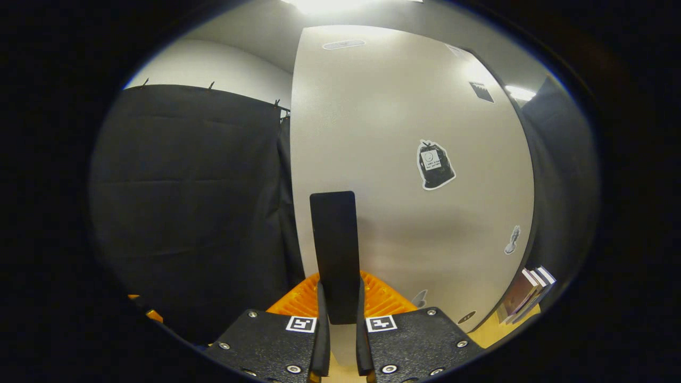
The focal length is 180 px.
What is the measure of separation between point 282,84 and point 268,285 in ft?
7.98

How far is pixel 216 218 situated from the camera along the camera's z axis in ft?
2.07

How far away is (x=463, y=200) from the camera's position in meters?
0.16

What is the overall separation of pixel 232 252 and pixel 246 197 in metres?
0.33

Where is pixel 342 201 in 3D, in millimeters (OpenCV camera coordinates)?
(1, 6, 136)

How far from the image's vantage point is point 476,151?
157 mm

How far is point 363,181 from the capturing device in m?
0.19

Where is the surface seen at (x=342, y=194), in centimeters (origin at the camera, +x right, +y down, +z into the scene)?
(0.1, 0.0, 13.6)

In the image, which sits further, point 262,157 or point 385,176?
point 262,157

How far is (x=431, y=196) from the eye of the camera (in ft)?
0.56

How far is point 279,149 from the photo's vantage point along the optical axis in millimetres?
1012

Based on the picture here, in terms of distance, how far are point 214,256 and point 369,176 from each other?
0.80 meters

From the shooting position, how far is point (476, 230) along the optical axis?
156mm

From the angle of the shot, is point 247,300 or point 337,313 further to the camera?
point 247,300

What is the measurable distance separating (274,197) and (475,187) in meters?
0.94

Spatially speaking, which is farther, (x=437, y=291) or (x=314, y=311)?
(x=437, y=291)

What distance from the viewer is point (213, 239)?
59.4cm
